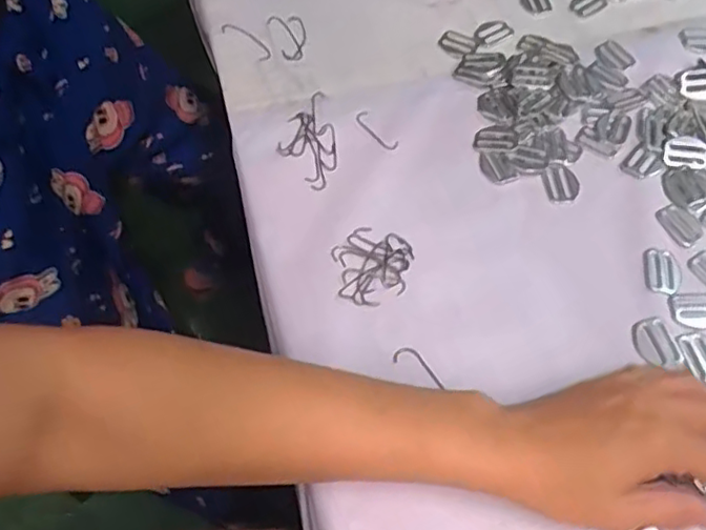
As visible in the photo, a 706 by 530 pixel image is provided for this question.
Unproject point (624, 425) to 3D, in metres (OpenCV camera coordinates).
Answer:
(0.128, 0.075, 0.305)

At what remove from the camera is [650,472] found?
30.0 centimetres

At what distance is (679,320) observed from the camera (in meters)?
0.413

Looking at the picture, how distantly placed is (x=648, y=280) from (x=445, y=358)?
0.146 metres

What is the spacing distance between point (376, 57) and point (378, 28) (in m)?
0.036

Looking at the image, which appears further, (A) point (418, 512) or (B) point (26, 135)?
(B) point (26, 135)

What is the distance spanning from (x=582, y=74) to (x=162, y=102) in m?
0.460

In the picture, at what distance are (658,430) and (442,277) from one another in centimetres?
16.8

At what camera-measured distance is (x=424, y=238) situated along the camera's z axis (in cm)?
44.4

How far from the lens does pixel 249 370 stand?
300 millimetres

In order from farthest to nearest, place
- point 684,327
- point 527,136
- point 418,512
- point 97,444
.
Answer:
point 527,136 → point 684,327 → point 418,512 → point 97,444

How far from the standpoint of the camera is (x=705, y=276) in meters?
0.430

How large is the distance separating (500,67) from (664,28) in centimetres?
15.5

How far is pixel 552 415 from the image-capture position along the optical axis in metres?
0.319

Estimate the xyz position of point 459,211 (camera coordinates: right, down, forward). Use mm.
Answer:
(75, -37, 455)

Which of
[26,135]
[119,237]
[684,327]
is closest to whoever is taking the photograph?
[684,327]

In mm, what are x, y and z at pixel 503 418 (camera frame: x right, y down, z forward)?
(74, 75, 319)

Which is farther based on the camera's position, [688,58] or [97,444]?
[688,58]

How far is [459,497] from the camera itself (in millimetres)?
362

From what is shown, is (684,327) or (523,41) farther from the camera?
(523,41)

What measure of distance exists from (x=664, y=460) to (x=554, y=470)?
0.167ft

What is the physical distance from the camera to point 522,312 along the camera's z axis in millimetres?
414

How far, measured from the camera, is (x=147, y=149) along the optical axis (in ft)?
2.414
